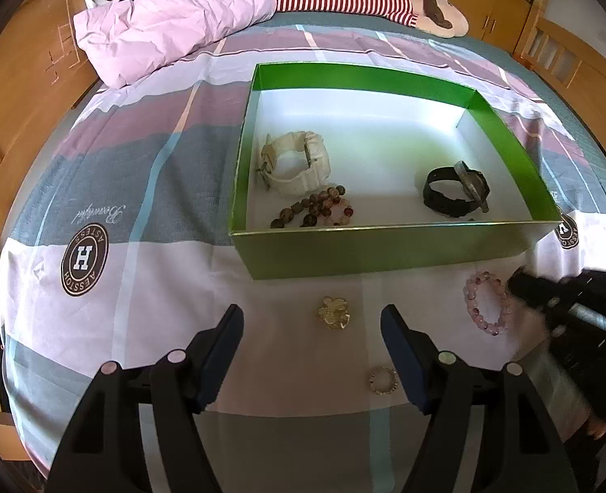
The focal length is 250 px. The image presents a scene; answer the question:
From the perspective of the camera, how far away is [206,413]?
140 mm

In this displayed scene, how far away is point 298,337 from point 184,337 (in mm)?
85

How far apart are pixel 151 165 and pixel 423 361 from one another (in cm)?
30.0

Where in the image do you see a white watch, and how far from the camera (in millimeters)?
(294,164), 236 millimeters

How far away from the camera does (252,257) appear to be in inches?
5.80

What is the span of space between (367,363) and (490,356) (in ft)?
0.384

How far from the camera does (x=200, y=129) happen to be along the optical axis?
261 mm

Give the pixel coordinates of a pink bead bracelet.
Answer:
(487, 306)

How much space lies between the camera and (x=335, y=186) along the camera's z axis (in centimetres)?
22.5

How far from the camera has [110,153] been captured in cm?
25.1

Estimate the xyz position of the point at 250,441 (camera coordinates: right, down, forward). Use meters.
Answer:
(-0.037, 0.136, 0.133)

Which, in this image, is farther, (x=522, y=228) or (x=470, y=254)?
(x=470, y=254)

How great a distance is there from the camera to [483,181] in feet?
0.648

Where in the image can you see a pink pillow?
(168, 21)

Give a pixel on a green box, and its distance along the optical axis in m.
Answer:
[392,249], 0.151 m

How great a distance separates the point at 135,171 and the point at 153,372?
0.258m

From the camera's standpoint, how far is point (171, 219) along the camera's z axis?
206 mm

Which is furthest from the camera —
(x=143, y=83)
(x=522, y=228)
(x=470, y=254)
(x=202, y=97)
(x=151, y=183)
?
(x=143, y=83)

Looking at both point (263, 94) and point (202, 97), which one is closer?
point (263, 94)

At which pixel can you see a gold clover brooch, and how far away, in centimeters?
(333, 312), 17.5 centimeters

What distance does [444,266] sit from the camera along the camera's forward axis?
192 mm

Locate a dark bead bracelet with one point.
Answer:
(315,212)

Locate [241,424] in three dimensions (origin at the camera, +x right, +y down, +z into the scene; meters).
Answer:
(-0.044, 0.124, 0.138)
